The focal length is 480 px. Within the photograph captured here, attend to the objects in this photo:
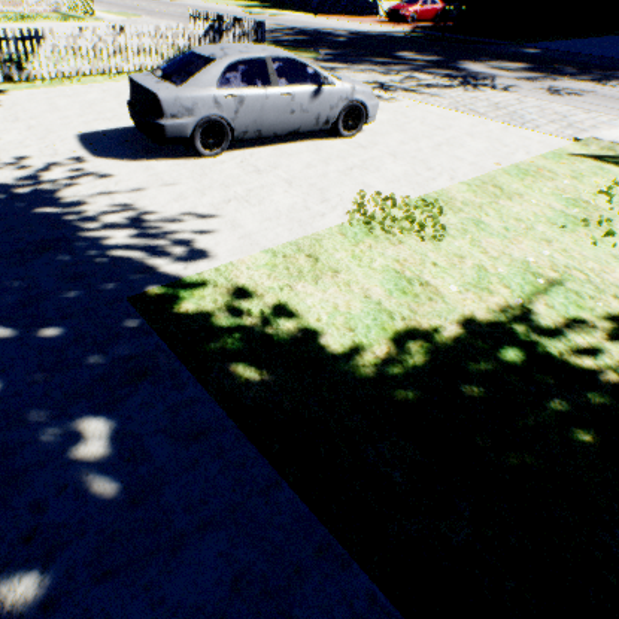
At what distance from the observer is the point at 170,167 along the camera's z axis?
24.9 feet

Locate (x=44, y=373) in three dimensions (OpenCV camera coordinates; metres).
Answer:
(-2.16, 0.51, 3.73)

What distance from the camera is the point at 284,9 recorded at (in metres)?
39.1

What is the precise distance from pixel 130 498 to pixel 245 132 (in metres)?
6.78

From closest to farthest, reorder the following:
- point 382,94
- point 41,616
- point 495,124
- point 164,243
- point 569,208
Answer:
point 41,616 → point 164,243 → point 569,208 → point 495,124 → point 382,94

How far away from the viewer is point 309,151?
28.6ft

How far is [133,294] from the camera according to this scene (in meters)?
4.69

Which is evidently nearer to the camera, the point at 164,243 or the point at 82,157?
the point at 164,243

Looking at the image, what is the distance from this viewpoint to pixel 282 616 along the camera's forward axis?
8.49 ft

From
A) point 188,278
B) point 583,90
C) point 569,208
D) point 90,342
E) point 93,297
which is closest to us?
point 90,342

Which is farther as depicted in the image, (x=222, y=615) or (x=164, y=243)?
(x=164, y=243)

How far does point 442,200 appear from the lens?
7.26 meters

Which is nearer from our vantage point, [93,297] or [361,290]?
[93,297]

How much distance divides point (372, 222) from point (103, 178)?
4.15 m

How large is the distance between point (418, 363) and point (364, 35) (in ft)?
86.2

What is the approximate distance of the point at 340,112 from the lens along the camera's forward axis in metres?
9.07

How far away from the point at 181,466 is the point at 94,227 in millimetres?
3766

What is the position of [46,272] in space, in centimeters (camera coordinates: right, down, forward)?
(-283, -41, 487)

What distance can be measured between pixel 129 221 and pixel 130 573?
4.41 meters

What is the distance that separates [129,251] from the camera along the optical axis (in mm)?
5352

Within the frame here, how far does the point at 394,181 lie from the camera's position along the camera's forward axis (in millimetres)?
7776

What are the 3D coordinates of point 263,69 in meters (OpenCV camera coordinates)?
(-0.82, -4.18, 7.93)

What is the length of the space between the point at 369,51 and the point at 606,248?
680 inches
